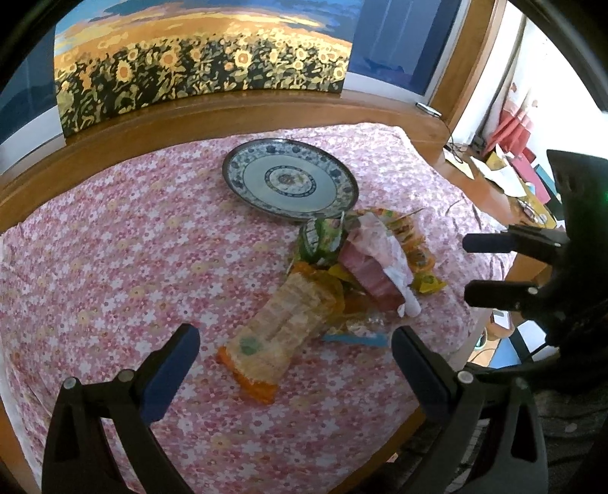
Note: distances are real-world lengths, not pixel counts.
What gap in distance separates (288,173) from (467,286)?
0.831 feet

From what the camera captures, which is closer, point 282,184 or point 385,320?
point 385,320

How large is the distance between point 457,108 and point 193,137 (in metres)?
0.864

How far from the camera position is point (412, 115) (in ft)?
1.576

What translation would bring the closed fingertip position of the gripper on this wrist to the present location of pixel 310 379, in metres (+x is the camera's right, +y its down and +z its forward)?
(0.012, 0.052, 0.021)

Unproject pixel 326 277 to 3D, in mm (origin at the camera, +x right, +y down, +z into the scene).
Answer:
(28, 16, 195)

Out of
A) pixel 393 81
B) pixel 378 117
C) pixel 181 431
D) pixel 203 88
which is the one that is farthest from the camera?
pixel 393 81

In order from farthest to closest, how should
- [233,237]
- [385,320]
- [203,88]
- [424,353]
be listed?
[203,88]
[233,237]
[385,320]
[424,353]

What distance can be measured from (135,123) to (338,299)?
30.9 cm

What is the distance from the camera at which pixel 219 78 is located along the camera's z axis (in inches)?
9.82

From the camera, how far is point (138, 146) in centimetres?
22.4

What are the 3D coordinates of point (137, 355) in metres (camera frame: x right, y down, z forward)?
(-0.118, 0.073, 0.135)

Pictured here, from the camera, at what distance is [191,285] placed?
7.07 inches

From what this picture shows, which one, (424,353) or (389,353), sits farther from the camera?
(389,353)

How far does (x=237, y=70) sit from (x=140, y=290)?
0.322 m

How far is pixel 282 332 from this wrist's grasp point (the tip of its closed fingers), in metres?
0.027

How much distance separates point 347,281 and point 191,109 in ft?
0.932

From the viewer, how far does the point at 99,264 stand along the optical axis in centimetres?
16.9

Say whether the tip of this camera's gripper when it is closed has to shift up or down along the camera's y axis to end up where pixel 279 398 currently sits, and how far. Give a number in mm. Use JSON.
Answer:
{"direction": "down", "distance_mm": 59}

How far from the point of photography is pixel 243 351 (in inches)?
5.59

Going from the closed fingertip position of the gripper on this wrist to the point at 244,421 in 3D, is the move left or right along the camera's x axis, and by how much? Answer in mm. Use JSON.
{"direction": "left", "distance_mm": 31}

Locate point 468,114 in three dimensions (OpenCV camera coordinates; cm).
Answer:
(81.4, -67.1, 68.7)

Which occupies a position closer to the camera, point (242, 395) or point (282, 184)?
point (242, 395)

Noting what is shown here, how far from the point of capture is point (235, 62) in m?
0.240

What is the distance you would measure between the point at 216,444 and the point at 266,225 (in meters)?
0.199

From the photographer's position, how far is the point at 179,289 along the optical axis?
17.6 cm

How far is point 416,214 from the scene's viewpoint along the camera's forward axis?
30.4 centimetres
